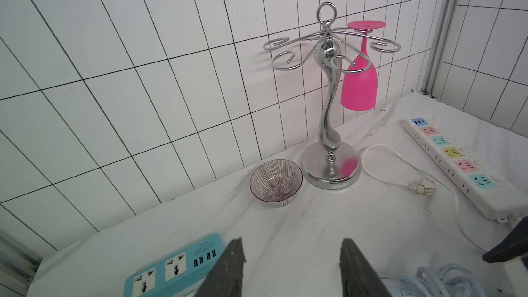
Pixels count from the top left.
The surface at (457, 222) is 0 mm above the tabletop.
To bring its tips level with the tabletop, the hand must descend 304 mm.
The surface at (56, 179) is 136 mm above the tabletop.
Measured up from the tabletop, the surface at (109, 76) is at 281 mm.
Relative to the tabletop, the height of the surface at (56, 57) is 324 mm.
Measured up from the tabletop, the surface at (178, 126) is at 154 mm.
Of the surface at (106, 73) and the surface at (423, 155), the surface at (106, 73) is higher.
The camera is 399 mm above the tabletop.
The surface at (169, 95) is 222 mm above the tabletop.
